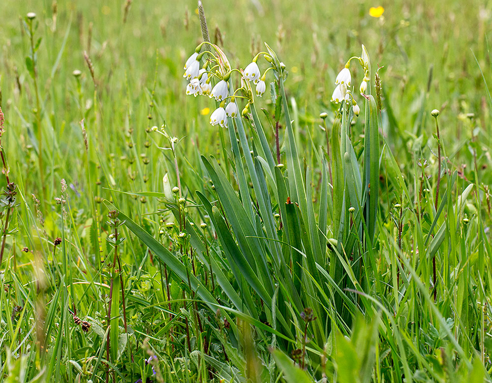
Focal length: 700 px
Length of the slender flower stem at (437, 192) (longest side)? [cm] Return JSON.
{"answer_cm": 28.0}
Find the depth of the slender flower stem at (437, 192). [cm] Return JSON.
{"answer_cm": 107.3}
